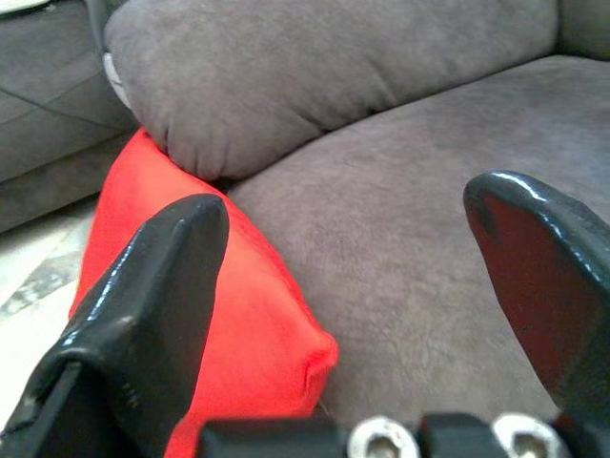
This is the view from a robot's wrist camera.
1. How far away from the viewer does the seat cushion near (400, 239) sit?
31 centimetres.
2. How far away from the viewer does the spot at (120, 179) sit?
42 centimetres.
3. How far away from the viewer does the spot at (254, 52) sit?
39 centimetres.
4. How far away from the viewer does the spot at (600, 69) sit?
46 centimetres.
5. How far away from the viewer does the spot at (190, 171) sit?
40 centimetres.
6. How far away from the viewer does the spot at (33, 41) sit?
84 centimetres.
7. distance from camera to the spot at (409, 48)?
45 centimetres.
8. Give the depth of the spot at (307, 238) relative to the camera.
34 centimetres.
